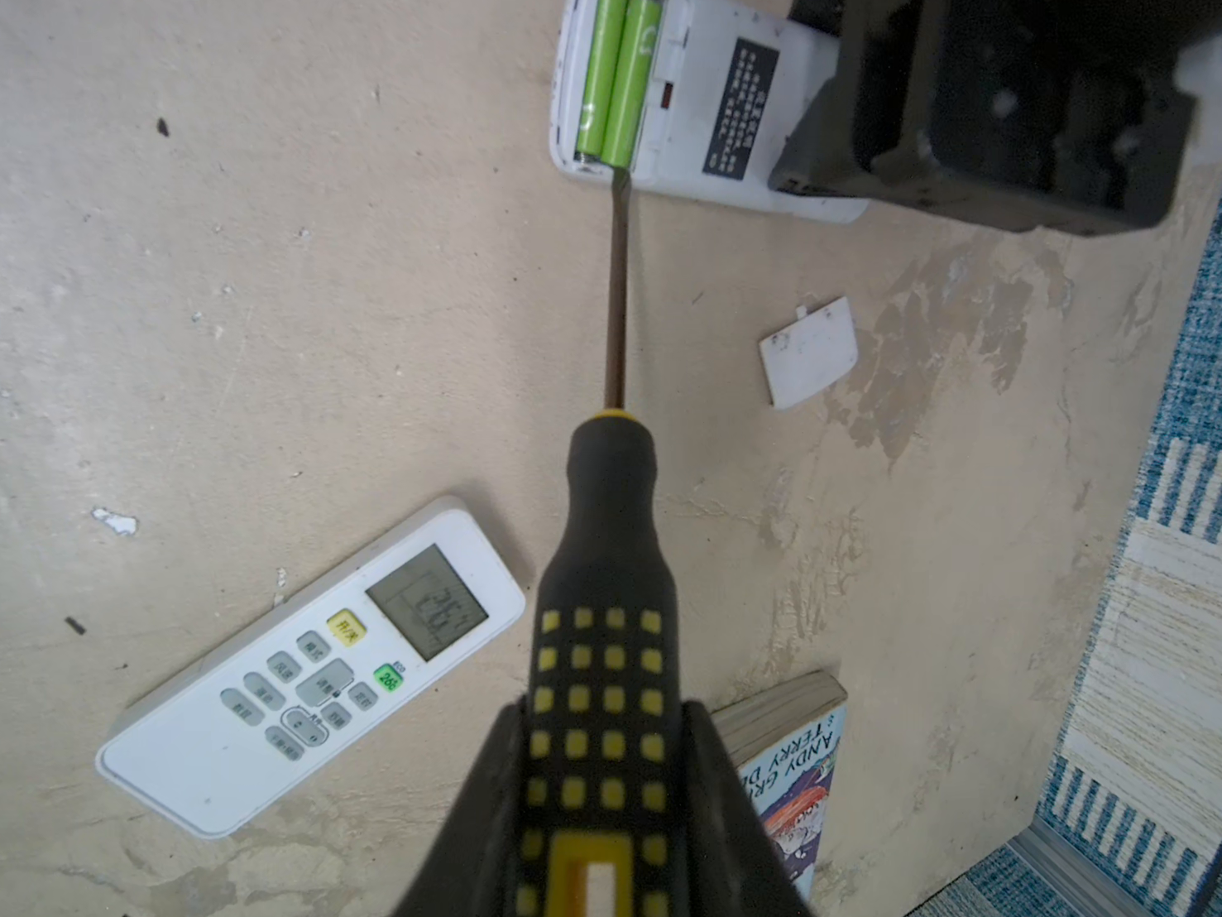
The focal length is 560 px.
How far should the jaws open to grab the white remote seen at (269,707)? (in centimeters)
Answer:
~5.5 cm
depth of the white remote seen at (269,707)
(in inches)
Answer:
~7.2 in
